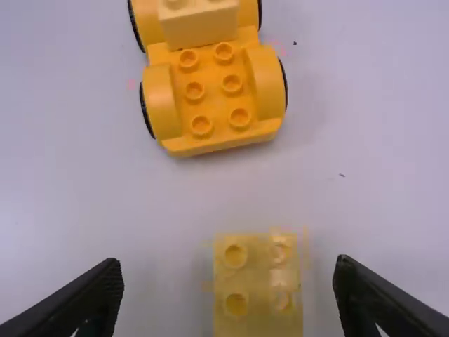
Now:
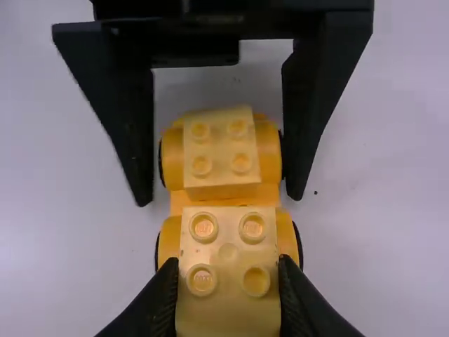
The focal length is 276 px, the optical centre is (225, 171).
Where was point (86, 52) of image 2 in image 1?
out of view
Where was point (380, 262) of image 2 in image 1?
[361, 98]
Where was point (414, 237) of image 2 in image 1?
[392, 74]
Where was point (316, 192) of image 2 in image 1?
[295, 43]
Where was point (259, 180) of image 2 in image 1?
[236, 3]
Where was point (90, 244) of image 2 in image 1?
[73, 121]
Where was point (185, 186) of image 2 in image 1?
[160, 20]
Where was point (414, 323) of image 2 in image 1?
[393, 144]
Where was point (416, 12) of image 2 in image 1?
out of view
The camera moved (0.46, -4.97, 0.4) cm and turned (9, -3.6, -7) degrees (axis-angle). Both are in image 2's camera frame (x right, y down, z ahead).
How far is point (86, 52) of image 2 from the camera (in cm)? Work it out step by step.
Same point in image 1: out of view, so can't triangulate
Depth by eye ≈ 9.6 cm
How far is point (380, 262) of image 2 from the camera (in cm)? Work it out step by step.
Same point in image 1: (361, 98)
Lens distortion: small
Without the rotation = (361, 98) rotated by (-9, 3.6, 7) degrees = (385, 159)
Parallax in y = 159 − 262 = -103 px
Pixels from centre = 159 − 171 = -12 px
Depth = (focal length × move down − pixels from centre × move ahead) / parallax = (276 × (-4.97) − (-12) × 0.4) / (-103) = (-1371.72 − (-4.8)) / (-103) = -1366.92 / (-103) = 13.3 cm
